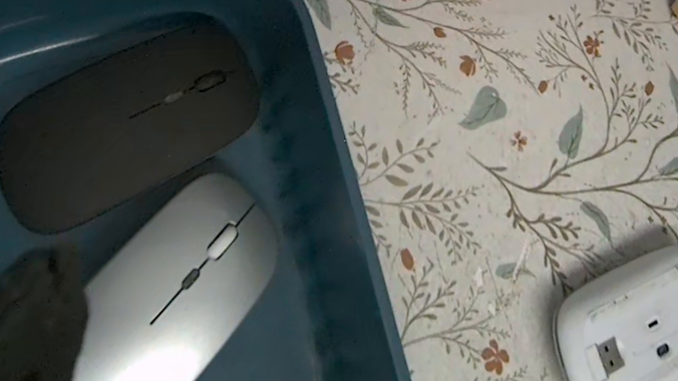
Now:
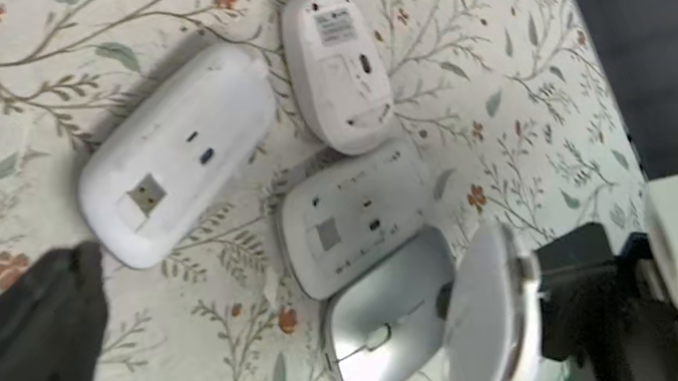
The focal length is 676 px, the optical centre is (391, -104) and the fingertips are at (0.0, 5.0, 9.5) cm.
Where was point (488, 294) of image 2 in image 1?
out of view
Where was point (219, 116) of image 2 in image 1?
[677, 318]
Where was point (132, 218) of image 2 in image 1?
[595, 370]
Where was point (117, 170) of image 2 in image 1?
[590, 320]
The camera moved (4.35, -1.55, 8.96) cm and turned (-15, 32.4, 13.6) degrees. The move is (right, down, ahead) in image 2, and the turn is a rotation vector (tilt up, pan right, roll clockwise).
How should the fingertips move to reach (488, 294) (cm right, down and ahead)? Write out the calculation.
Same point in image 1: out of view, so can't triangulate
Estimated depth ≈ 24.1 cm
Right of the camera ≈ 3.5 cm
Down from the camera ≈ 13.3 cm
Offset = (right, down, depth) - fingertips = (3.5, 13.3, 24.1) - (0.0, 5.0, 9.5) = (3.5, 8.3, 14.6) cm
Would closing now pinch that exact spot? no
